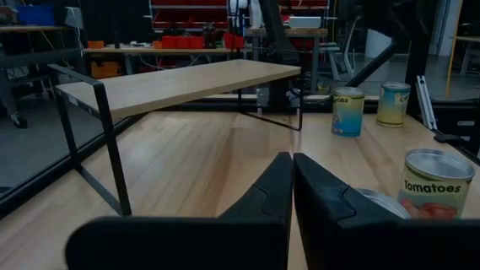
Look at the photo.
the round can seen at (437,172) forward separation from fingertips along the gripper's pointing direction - 164 mm
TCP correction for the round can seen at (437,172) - right: 170 mm / down: 99 mm
